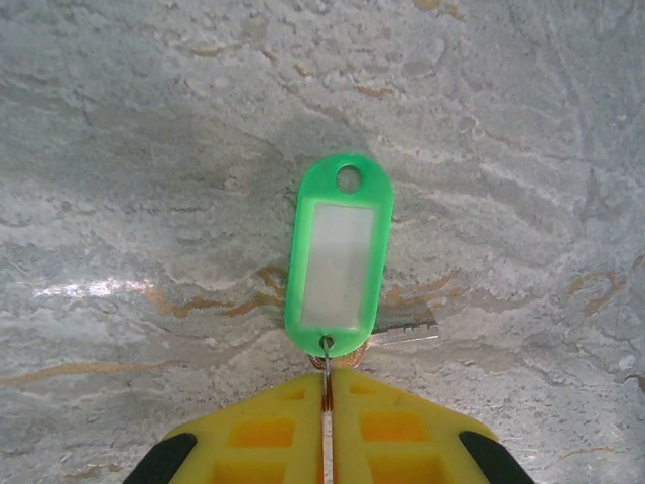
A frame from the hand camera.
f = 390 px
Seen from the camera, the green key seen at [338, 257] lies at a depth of 4in.
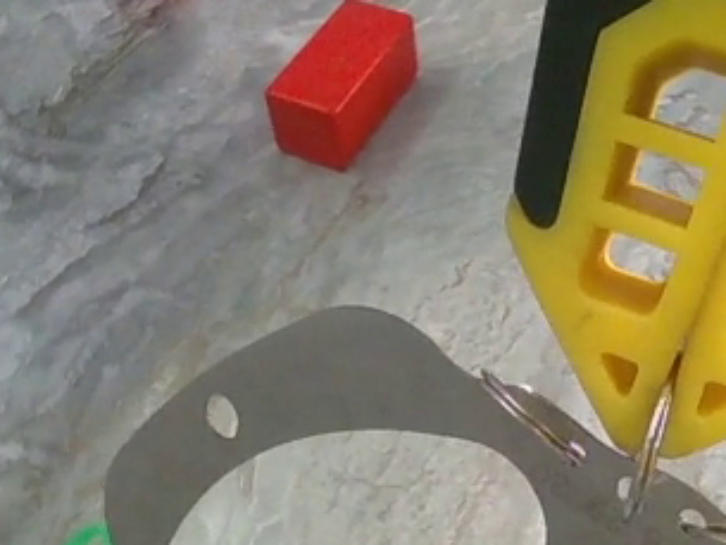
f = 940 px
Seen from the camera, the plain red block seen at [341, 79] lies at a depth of 13in.
